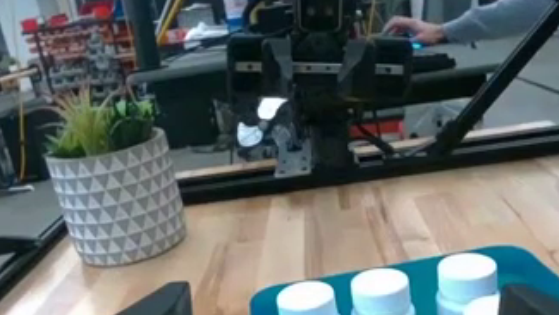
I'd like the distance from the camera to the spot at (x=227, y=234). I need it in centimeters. 54.0cm.
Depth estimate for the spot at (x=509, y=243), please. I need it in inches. 17.3in.
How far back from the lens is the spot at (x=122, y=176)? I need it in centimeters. 51.6cm.
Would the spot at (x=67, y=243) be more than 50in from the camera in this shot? No.
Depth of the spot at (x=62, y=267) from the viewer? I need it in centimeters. 53.2cm.
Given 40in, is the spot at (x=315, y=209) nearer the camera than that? Yes.
